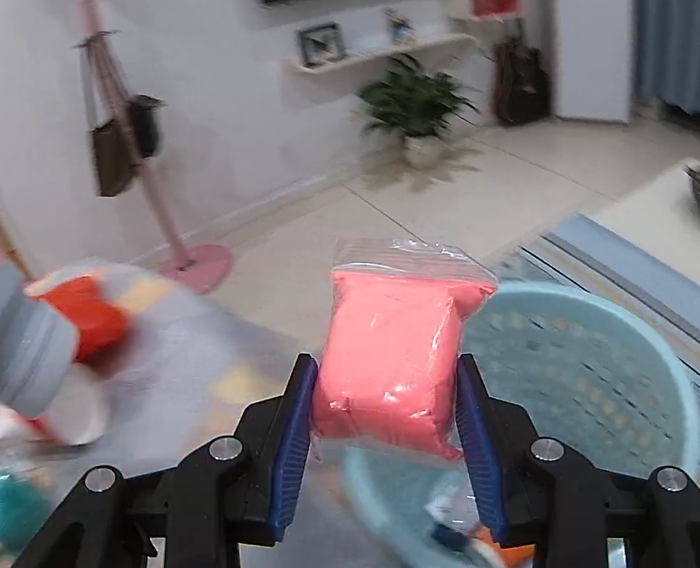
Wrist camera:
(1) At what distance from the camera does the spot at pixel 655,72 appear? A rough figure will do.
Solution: 187 centimeters
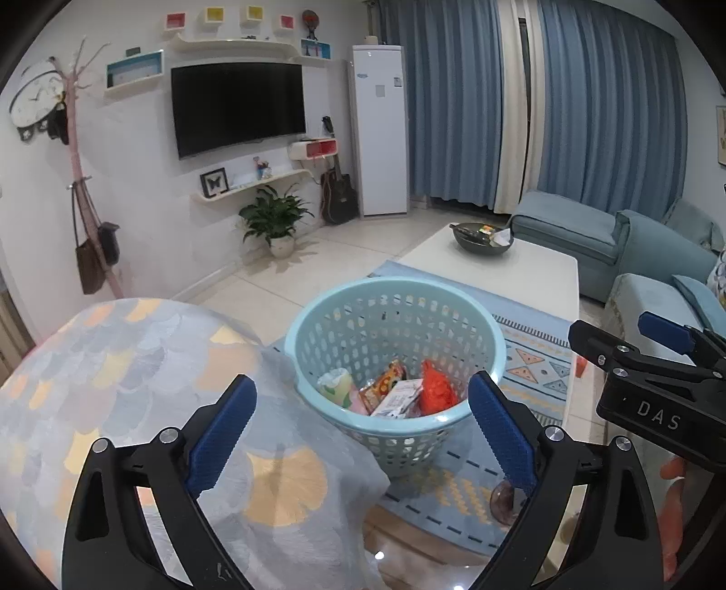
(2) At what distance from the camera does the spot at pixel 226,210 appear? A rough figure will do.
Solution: 170 centimeters
